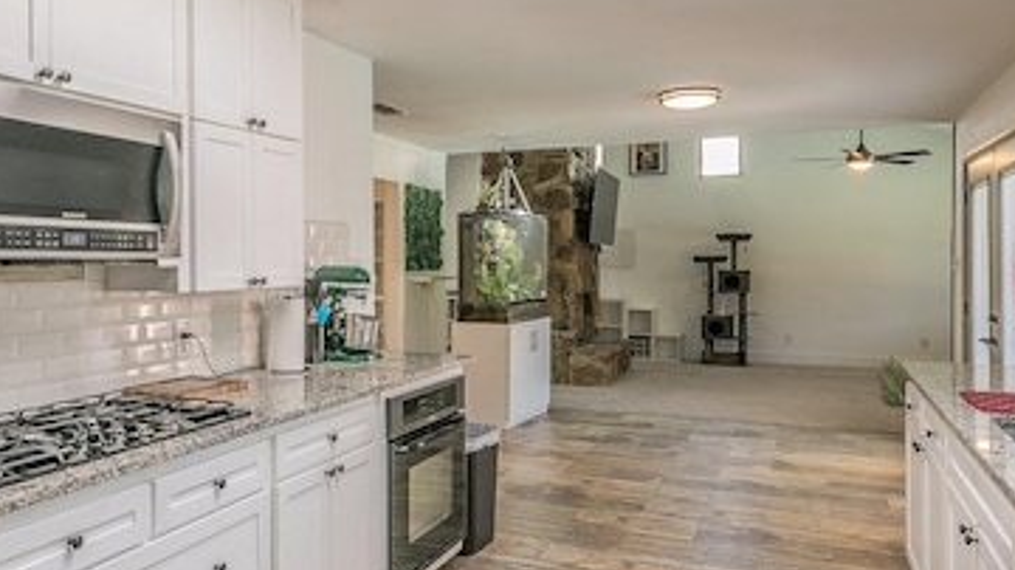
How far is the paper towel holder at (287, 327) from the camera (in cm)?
310.4
